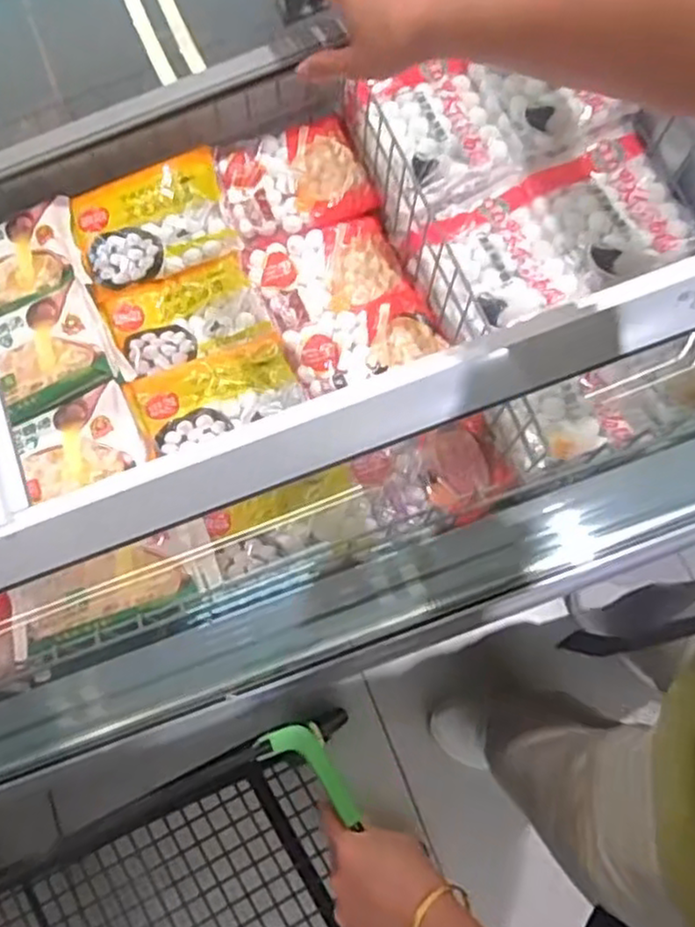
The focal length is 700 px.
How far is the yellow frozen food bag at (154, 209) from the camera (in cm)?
98.5
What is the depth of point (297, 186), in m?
0.99
